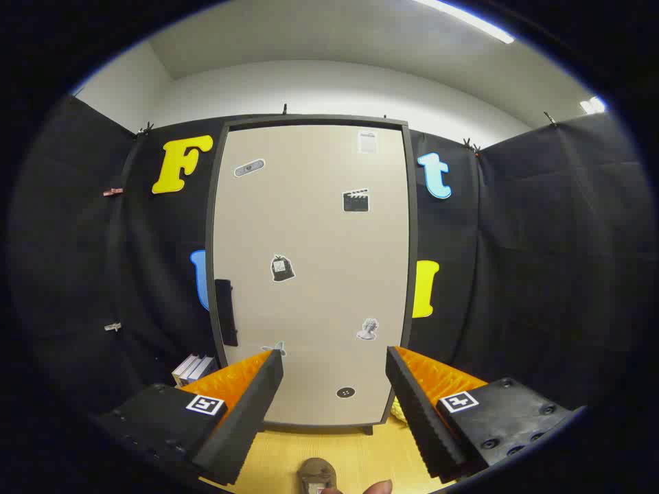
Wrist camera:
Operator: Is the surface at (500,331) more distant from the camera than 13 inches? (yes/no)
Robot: Yes
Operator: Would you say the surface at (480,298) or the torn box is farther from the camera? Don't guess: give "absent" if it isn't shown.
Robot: absent
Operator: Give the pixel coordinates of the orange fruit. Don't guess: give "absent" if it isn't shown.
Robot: absent
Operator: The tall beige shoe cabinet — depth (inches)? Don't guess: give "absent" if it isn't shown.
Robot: 14.4
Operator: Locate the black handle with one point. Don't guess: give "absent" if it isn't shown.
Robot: (224,312)
